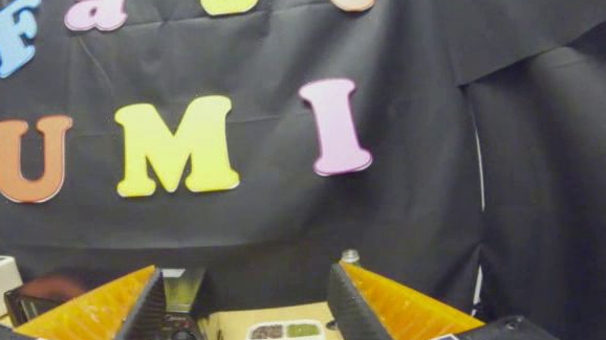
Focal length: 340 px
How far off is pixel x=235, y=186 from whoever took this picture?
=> 0.945 m
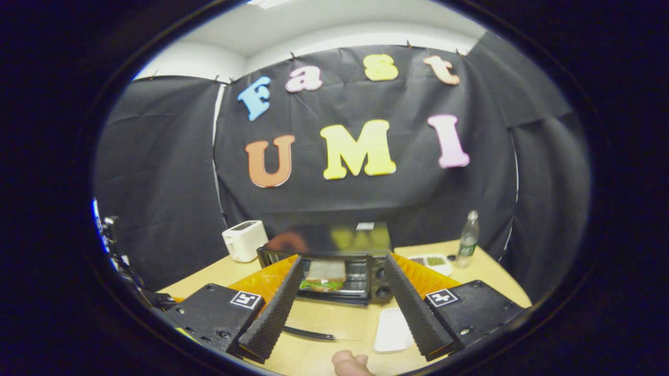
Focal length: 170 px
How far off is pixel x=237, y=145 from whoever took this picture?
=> 0.924 m
